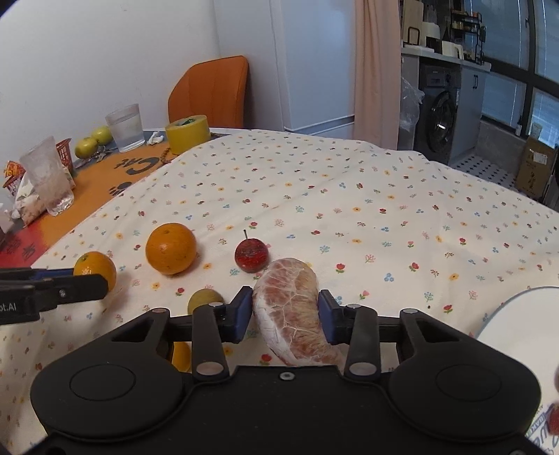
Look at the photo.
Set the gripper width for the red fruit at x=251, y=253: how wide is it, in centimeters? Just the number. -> 2.6
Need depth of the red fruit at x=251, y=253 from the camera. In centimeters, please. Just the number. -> 19.2
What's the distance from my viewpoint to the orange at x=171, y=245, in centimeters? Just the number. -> 18.5
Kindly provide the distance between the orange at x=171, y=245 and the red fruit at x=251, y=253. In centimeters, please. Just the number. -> 6.2
